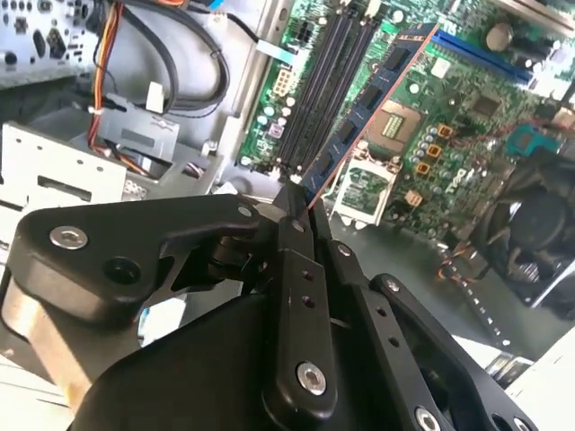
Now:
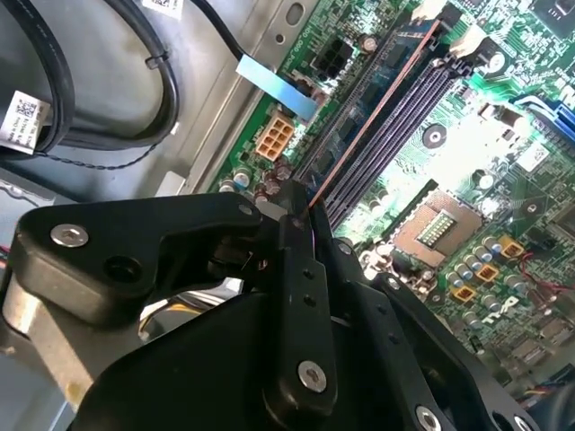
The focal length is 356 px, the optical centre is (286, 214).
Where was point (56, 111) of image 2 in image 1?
[171, 89]
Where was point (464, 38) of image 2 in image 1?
[369, 6]
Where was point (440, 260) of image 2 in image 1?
[401, 147]
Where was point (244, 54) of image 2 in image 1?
[259, 39]
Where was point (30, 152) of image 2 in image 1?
[161, 112]
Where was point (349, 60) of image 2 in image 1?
[315, 32]
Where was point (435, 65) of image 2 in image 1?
[362, 24]
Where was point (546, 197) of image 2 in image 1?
[459, 93]
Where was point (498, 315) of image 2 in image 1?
[455, 185]
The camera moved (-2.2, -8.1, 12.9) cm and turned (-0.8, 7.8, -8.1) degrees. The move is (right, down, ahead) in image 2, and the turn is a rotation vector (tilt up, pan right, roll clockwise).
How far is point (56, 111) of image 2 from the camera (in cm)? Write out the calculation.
Same point in image 1: (171, 89)
Lens distortion: small
Without the rotation = (171, 89) rotated by (0.8, -7.8, 8.1) degrees = (135, 57)
Disparity in x = 135 - 56 = 79 px
Pixels from centre = 135 - 286 = -151 px
Depth = (focal length * move right - pixels from centre * move ahead) / disparity = (356 * (-2.2) - (-151) * 12.9) / 79 = (-783.2 - (-1947.9)) / 79 = 1164.7 / 79 = 14.7 cm
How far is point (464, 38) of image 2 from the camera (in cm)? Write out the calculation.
Same point in image 1: (369, 6)
Lens distortion: small
Without the rotation = (369, 6) rotated by (0.8, -7.8, 8.1) degrees = (348, 15)
Disparity in x = 348 - 464 = -116 px
Pixels from centre = 348 - 286 = 62 px
Depth = (focal length * move right - pixels from centre * move ahead) / disparity = (356 * (-2.2) - 62 * 12.9) / (-116) = (-783.2 - 799.8) / (-116) = -1583 / (-116) = 13.6 cm
